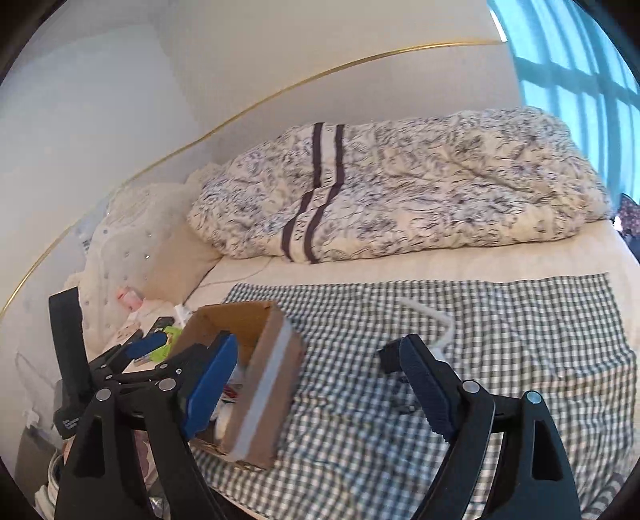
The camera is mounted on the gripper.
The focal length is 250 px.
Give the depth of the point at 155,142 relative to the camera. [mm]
roughly 1242 mm
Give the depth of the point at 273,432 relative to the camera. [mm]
roughly 327 mm
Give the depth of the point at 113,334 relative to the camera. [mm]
roughly 894 mm
